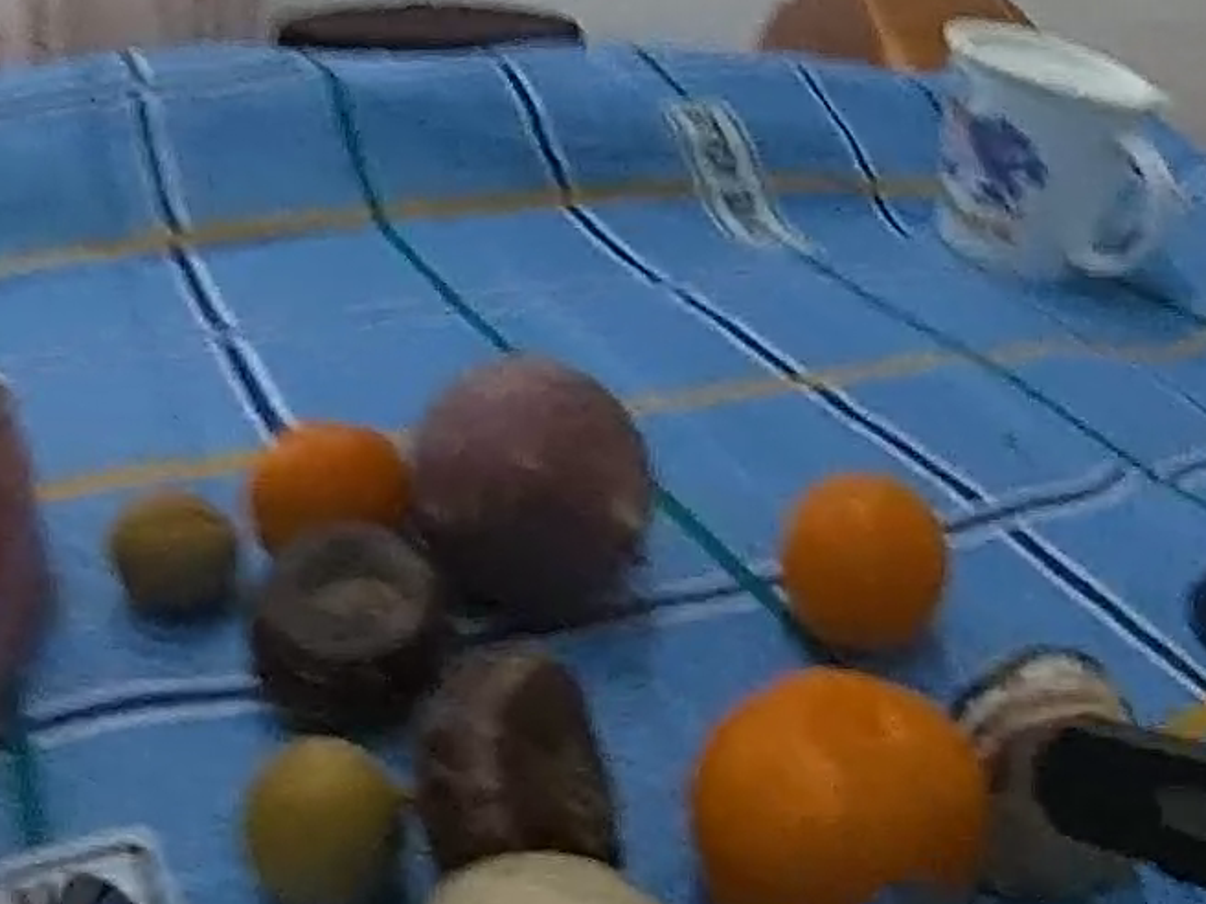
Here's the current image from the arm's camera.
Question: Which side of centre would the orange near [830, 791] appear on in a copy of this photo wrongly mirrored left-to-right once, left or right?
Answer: left

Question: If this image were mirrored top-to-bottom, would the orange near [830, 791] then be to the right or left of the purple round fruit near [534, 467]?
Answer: right

